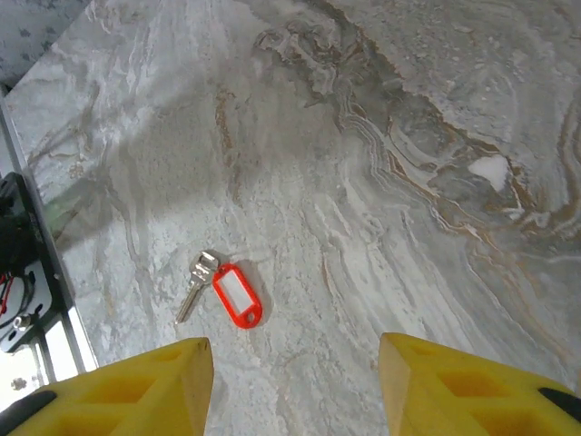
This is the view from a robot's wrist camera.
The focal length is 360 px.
Would going 200 millimetres forward leave the gripper's fingertips short of the metal key? Write 1 for yes and 0 for no.
0
quick one: does the red tag have to move left or right to line up with the gripper?
right
Should the metal key go left or right if it is to be horizontally centred in this photo?
right
